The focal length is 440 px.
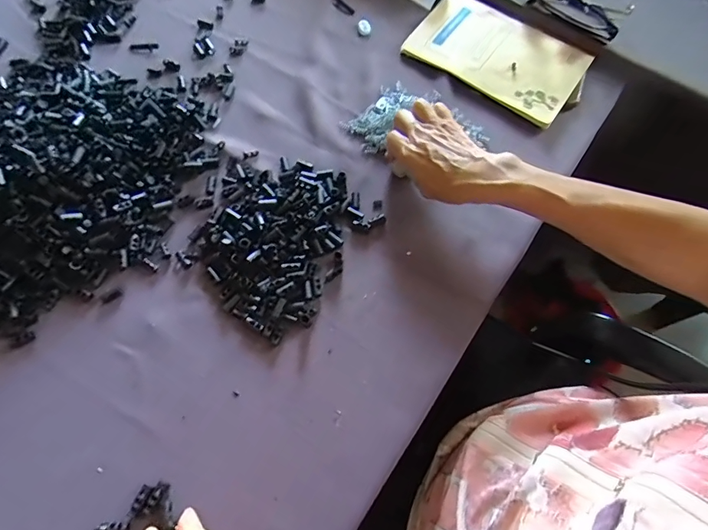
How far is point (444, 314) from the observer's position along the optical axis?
0.418m

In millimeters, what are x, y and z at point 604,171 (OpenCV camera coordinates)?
(381, -143, 644)

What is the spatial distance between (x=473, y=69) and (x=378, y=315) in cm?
33.9

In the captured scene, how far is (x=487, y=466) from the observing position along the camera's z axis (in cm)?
37.3

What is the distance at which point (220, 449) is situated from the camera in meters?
0.371

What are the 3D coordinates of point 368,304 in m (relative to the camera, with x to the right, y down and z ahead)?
(0.015, 0.038, 0.423)

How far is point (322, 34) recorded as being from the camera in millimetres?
557

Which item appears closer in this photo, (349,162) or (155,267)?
(155,267)

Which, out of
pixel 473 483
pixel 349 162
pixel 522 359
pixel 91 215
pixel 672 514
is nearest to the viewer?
pixel 672 514

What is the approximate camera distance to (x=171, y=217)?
447 mm

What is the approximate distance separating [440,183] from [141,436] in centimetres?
34.4

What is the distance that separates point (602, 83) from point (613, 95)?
32 millimetres

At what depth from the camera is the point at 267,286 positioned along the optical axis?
0.411 meters

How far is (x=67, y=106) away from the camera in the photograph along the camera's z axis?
0.449 m

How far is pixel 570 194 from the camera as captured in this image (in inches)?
14.72

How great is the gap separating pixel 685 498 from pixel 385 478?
0.214 m

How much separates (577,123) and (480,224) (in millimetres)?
214

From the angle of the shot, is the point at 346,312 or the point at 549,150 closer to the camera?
the point at 346,312

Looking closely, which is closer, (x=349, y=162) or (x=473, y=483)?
(x=473, y=483)

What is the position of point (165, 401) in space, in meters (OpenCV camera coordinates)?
(-0.162, 0.117, 0.384)

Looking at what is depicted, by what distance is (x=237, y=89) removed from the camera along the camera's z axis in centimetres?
51.8

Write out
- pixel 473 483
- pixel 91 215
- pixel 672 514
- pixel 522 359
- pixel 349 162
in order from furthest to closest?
1. pixel 522 359
2. pixel 349 162
3. pixel 91 215
4. pixel 473 483
5. pixel 672 514

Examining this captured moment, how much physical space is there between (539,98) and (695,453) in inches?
16.40
